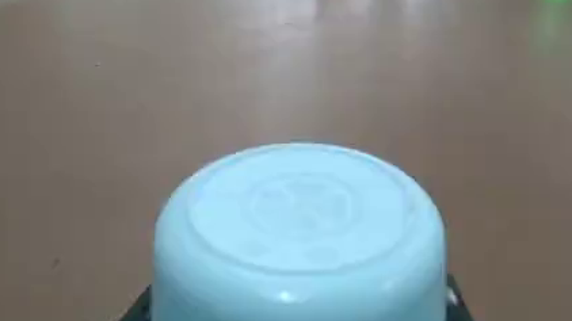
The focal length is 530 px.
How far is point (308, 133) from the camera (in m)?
0.33
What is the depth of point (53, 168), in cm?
27.8
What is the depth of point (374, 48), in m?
0.50
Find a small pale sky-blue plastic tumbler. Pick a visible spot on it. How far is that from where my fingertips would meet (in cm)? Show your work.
Where the fingertips would meet: at (307, 289), depth ≈ 15.6 cm
Small pale sky-blue plastic tumbler: at (298, 320), depth ≈ 8.6 cm
Forward = object depth − fingertip depth = 8.6 − 15.6 = -7.0 cm
Right of the fingertips ≈ 0.2 cm
Down from the fingertips ≈ -1.7 cm
Total distance = √(forward² + right² + down²) = √((-7.0)² + 0.2² + (-1.7)²) = 7.2 cm
